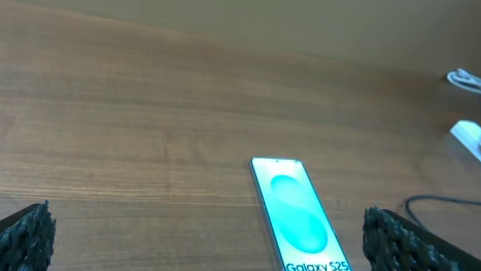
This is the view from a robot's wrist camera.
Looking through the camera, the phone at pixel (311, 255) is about 12.4 inches away.
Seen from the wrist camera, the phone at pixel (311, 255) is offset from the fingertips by 3.6 inches to the right.
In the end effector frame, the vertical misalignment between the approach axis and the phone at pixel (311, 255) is 7.6 inches down.
